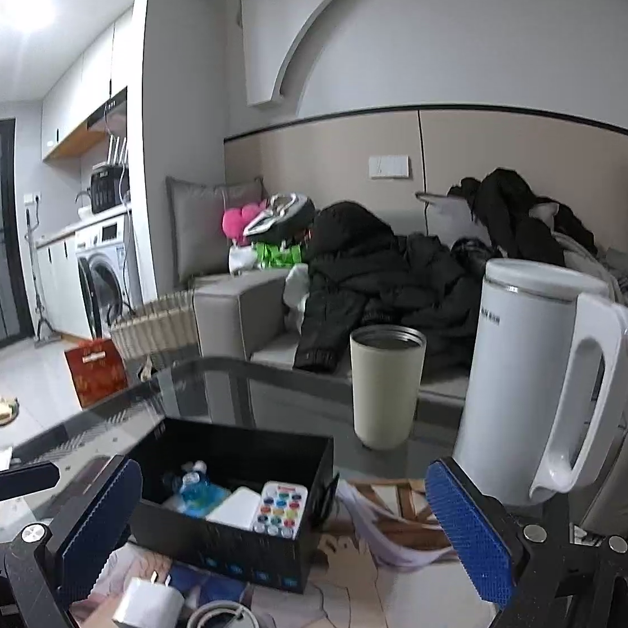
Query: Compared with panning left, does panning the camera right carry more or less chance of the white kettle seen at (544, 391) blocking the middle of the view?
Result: more
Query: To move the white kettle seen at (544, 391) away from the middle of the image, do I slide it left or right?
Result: right
